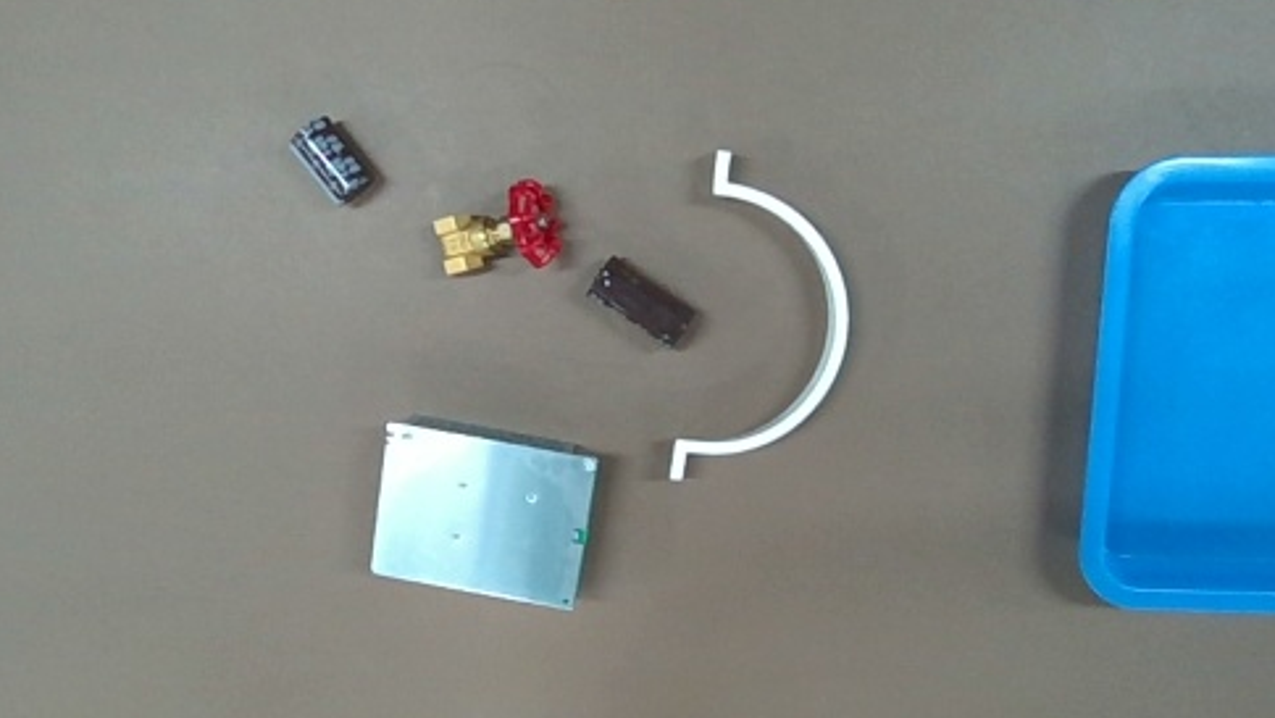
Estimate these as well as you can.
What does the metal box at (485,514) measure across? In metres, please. 0.129 metres
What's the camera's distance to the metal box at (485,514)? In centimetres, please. 62.5 centimetres
